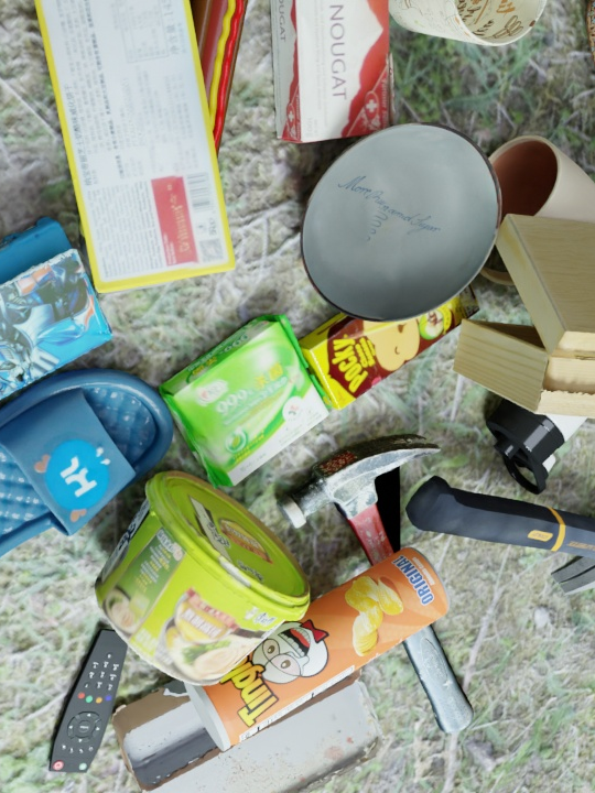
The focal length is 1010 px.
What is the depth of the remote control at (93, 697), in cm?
79.3
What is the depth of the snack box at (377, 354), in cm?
80.1
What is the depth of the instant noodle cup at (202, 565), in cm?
73.0
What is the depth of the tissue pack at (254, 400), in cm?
76.2
